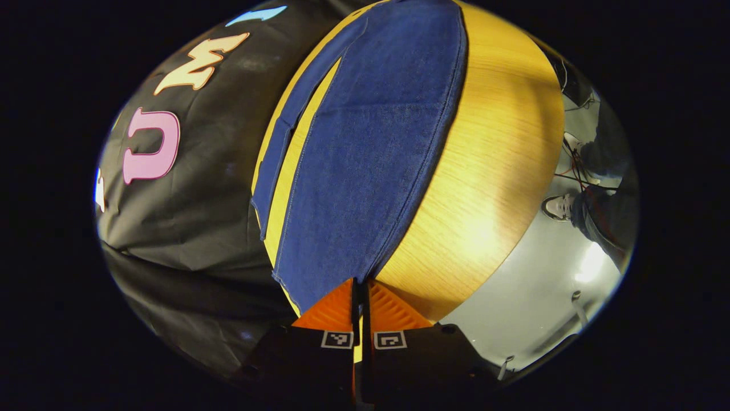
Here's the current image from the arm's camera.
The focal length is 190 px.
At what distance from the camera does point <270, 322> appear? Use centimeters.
Approx. 48.6 cm.
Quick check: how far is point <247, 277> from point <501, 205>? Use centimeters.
Approx. 94.2 cm.
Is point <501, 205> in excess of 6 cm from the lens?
Yes.
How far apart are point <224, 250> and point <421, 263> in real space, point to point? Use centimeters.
Approx. 87.3 cm.
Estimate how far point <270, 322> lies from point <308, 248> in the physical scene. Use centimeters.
Approx. 56.5 cm.
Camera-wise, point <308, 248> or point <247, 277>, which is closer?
Point <308, 248>.
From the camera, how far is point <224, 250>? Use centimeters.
Approx. 63.1 cm.
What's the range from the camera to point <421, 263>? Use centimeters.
Approx. 11.6 cm.
